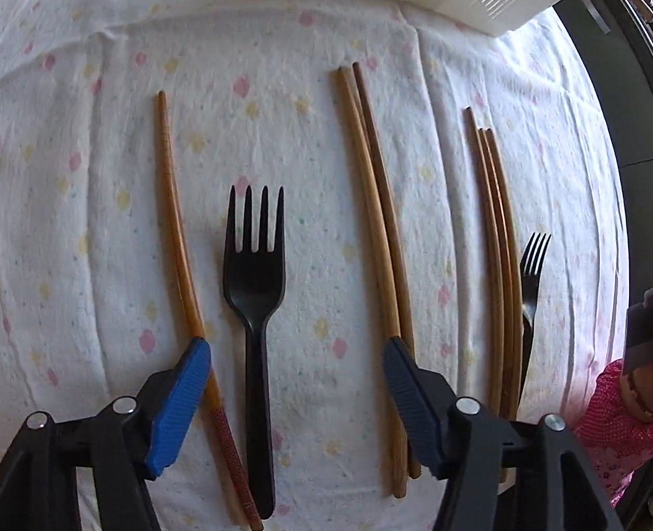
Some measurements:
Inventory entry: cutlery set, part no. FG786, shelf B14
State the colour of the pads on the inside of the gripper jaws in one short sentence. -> The pads are blue.
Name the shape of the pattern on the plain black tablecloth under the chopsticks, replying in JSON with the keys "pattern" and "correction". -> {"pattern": "small spots", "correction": "The cloth is not plain black; it is white with small pink and yellow spots."}
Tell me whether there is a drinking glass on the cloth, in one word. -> No
depth from camera for the single chopstick at (x=179, y=254) -> Roughly 12.3 centimetres.
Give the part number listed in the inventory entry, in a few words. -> Part no. FG786
